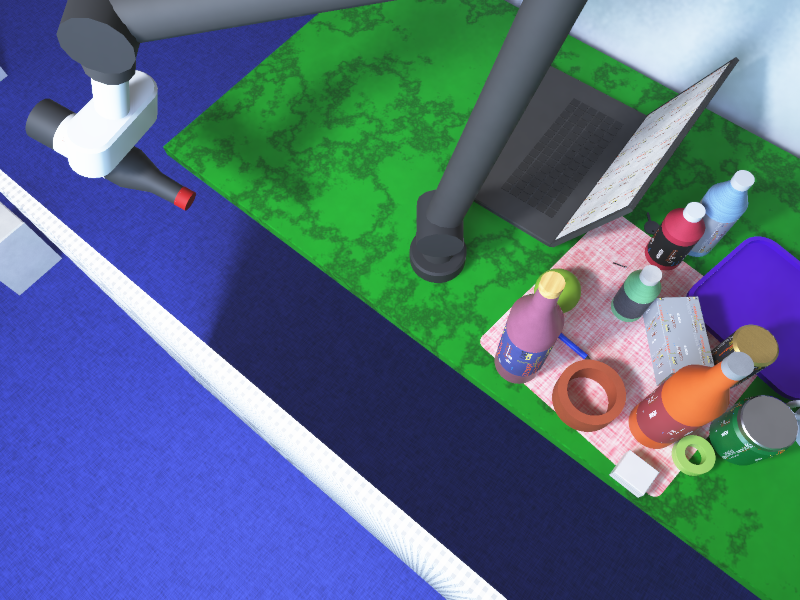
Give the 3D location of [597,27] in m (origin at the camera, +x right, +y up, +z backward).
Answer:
(0.412, 0.568, -1.339)

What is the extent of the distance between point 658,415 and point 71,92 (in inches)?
96.48

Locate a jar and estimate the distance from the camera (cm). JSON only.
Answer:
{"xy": [754, 430], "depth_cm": 90.4}

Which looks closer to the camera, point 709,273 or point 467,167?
point 467,167

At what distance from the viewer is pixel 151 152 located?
234.0 cm

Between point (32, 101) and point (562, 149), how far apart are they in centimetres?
215.9

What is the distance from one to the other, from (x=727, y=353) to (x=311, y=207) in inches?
29.19

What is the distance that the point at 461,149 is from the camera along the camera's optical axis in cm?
84.3

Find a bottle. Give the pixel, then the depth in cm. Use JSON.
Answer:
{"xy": [687, 401], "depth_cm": 82.7}

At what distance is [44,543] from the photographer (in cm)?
179.1

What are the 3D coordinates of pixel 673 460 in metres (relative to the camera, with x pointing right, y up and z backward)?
(0.422, -0.248, -0.992)

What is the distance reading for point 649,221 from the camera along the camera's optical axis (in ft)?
3.83

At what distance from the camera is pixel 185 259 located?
2154mm

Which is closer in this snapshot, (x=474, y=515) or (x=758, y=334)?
(x=758, y=334)

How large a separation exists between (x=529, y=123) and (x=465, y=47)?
0.24m

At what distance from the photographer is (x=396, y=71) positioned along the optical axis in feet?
4.37

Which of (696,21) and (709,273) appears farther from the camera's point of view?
(696,21)

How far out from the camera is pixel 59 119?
0.87 m

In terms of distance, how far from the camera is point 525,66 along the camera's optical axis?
0.69 meters
